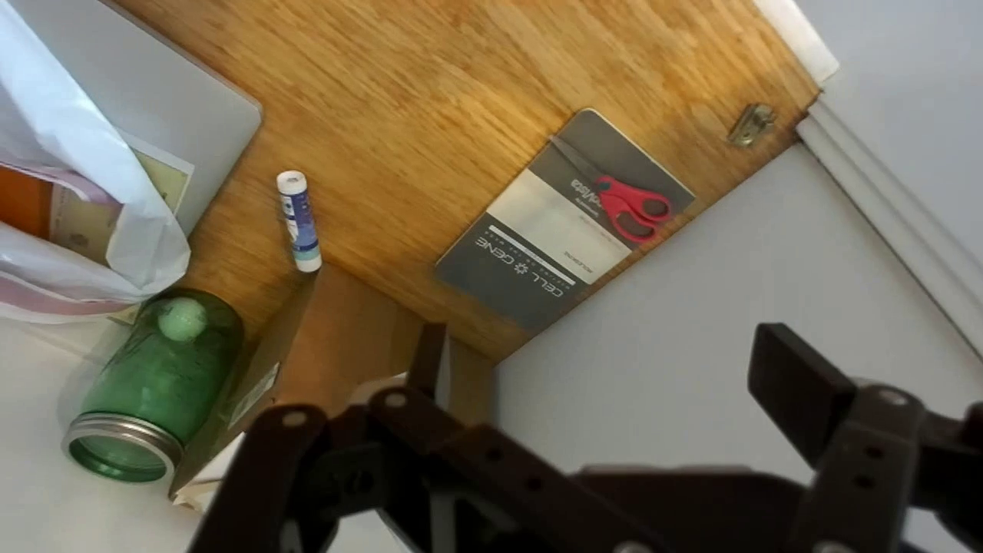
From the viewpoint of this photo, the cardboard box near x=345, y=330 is 48.8cm away.
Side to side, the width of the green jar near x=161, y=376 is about 9.4cm.
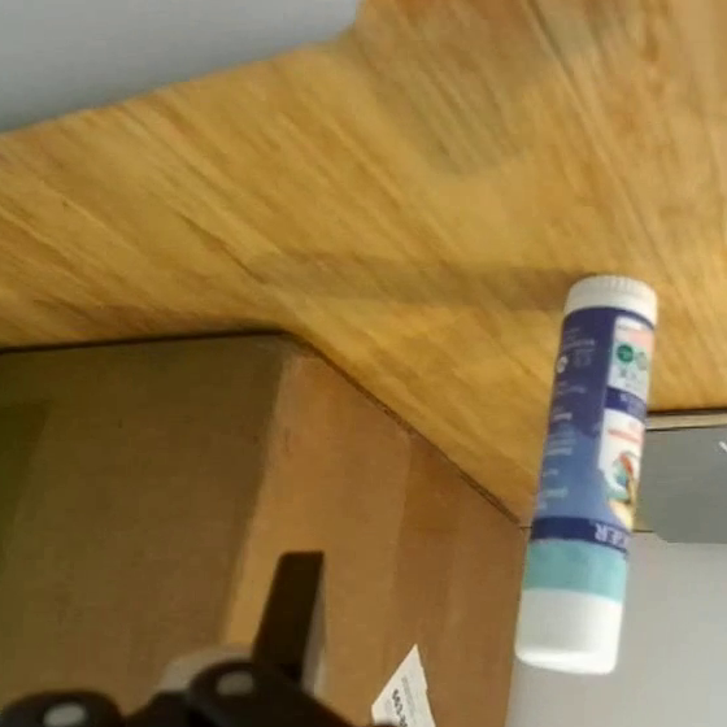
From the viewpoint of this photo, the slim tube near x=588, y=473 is 21.2cm away.
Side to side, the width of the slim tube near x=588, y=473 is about 2.2cm.
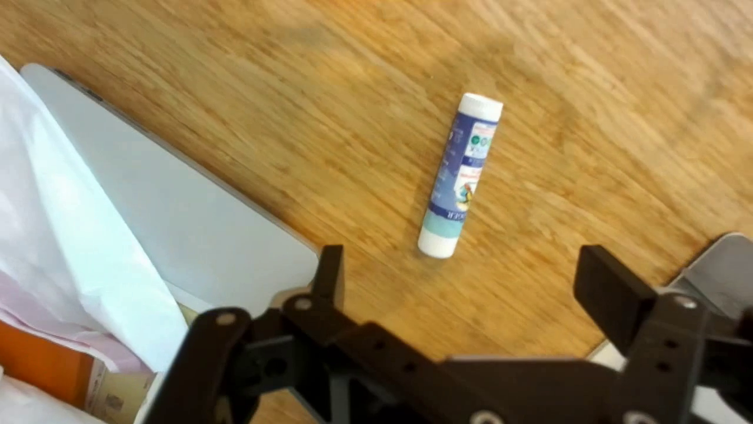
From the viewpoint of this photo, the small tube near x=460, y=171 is 25.0cm away.
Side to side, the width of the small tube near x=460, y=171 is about 2.4cm.
